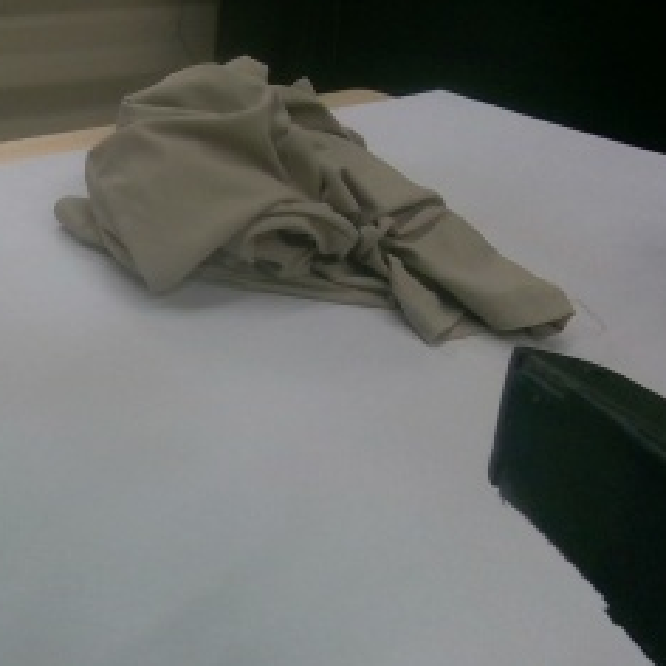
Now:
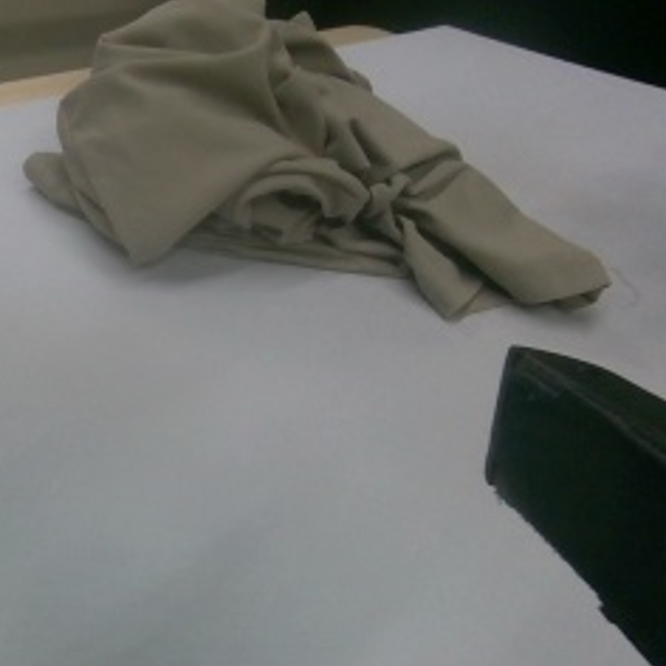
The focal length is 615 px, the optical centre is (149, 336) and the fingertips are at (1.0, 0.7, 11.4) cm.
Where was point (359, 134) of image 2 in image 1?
[349, 182]
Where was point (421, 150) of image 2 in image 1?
[406, 197]
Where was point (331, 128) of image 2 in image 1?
[325, 177]
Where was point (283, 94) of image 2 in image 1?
[283, 148]
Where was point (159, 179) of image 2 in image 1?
[174, 218]
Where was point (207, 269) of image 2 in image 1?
[215, 298]
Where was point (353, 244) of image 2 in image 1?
[346, 278]
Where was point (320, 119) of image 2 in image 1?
[315, 169]
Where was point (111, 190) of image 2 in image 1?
[132, 228]
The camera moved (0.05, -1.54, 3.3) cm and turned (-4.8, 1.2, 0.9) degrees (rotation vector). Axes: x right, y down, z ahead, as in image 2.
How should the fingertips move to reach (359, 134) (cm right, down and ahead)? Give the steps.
In image 1: (349, 182)
Lens distortion: small
With the camera's turn undone = (349, 182) rotated by (4.8, -1.2, -0.9) degrees = (337, 124)
Shift in x = 337 - 359 = -22 px
Pixels from centre = 337 - 149 = 188 px
Depth = (focal length * move right - pixels from centre * move ahead) / shift = (615 * 0.05 - 188 * 3.3) / (-22) = (30.75 - 620.4) / (-22) = -589.65 / (-22) = 26.8 cm
Right of the camera = (x - centre x) * depth / focal length = (359 - 149) * 26.8 / 615 = 9.2 cm
Down from the camera = (y - centre y) * depth / focal length = (134 - 336) * 26.8 / 615 = -8.8 cm
Offset = (right, down, depth) - fingertips = (9.2, -8.8, 26.8) - (1.0, 0.7, 11.4) = (8.2, -9.5, 15.4) cm
Between the fingers? no
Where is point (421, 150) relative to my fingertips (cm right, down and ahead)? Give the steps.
In image 1: (406, 197)
Lens distortion: small
With the camera's turn undone = (406, 197) rotated by (4.8, -1.2, -0.9) degrees = (394, 139)
Shift in x = 394 - 421 = -27 px
Pixels from centre = 394 - 149 = 245 px
Depth = (focal length * move right - pixels from centre * move ahead) / shift = (615 * 0.05 - 245 * 3.3) / (-27) = (30.75 - 808.5) / (-27) = -777.75 / (-27) = 28.8 cm
Right of the camera = (x - centre x) * depth / focal length = (421 - 149) * 28.8 / 615 = 12.7 cm
Down from the camera = (y - centre y) * depth / focal length = (150 - 336) * 28.8 / 615 = -8.7 cm
Offset = (right, down, depth) - fingertips = (12.7, -8.7, 28.8) - (1.0, 0.7, 11.4) = (11.7, -9.4, 17.4) cm
Between the fingers? no
